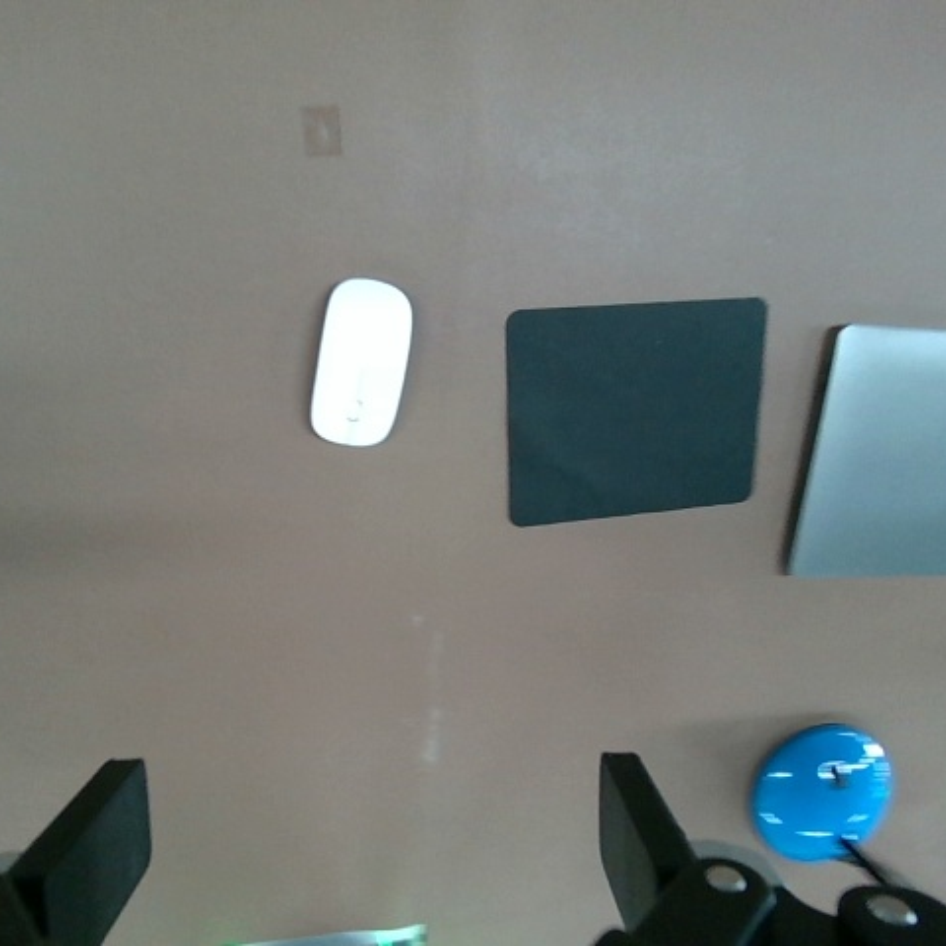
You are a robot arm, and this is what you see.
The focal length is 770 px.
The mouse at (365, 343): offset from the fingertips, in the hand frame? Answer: 3.0 cm to the left, 12.3 cm up, 35.6 cm forward.
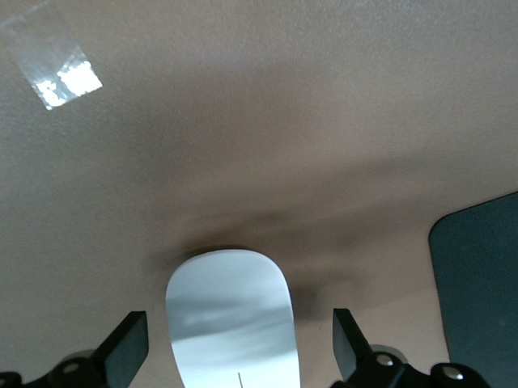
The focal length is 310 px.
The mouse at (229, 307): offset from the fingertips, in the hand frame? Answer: 0.4 cm to the left, 1.4 cm up, 2.1 cm back.
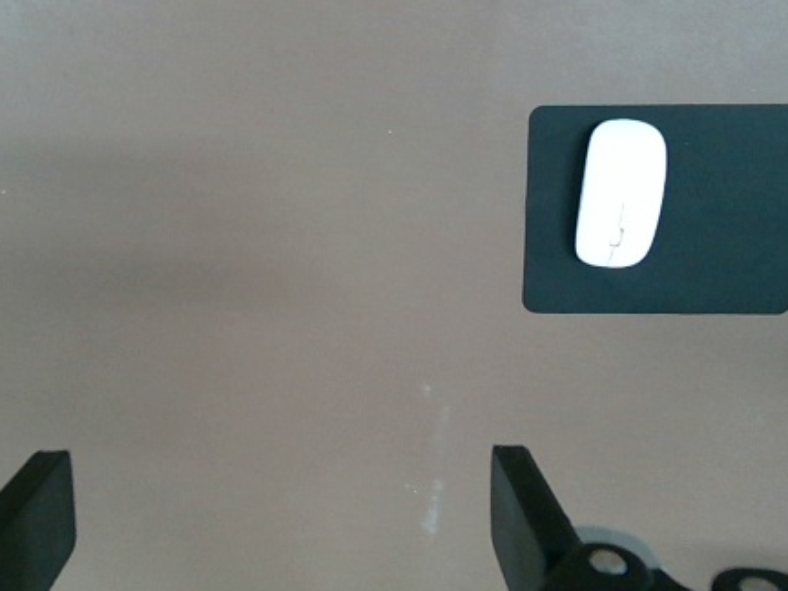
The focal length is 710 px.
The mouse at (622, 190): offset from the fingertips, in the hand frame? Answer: 22.4 cm to the right, 3.4 cm up, 35.7 cm forward.
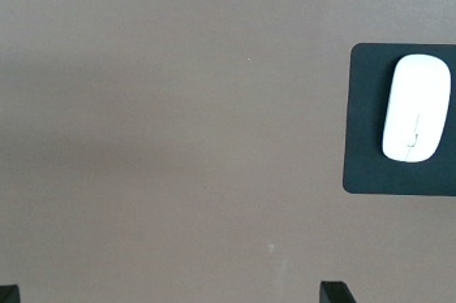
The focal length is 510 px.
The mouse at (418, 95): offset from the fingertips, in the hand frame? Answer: 22.4 cm to the right, 3.9 cm up, 34.4 cm forward.
